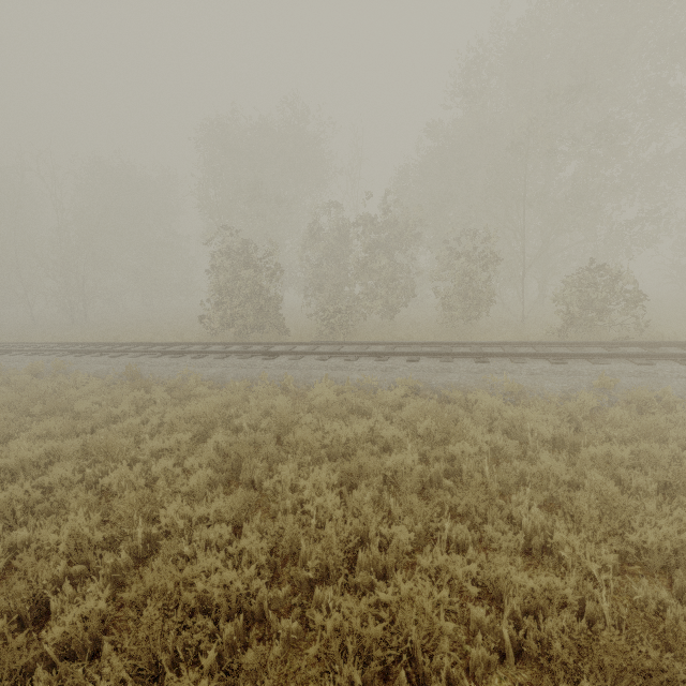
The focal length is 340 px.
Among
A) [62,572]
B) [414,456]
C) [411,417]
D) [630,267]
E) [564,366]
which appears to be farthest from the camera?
[630,267]

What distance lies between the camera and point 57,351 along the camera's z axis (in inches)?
603

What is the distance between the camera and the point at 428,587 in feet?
10.2

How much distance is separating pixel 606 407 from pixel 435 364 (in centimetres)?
408

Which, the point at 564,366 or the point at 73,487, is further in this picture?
the point at 564,366

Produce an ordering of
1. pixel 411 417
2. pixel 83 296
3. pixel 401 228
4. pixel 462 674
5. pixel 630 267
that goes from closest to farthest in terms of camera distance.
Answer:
pixel 462 674 < pixel 411 417 < pixel 401 228 < pixel 83 296 < pixel 630 267

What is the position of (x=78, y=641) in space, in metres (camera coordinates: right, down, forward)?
(-2.53, 2.86, 3.29)

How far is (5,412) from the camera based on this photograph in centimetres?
953

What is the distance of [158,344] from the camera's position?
1562 cm

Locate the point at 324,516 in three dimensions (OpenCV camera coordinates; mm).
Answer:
(-253, 2334, 4625)

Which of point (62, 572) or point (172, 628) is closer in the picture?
point (172, 628)

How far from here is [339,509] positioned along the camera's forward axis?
473 centimetres

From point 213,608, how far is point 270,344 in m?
11.0

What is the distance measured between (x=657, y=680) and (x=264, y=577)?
3441mm

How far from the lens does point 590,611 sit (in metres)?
3.26

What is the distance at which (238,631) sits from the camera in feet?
10.7

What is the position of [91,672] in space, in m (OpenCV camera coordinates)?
(-2.24, 2.94, 3.06)

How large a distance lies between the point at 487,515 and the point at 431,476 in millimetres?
961

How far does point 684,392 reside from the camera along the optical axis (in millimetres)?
7590

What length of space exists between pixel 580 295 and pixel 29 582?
16.5m

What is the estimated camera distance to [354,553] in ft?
14.3

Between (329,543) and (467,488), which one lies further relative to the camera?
(467,488)
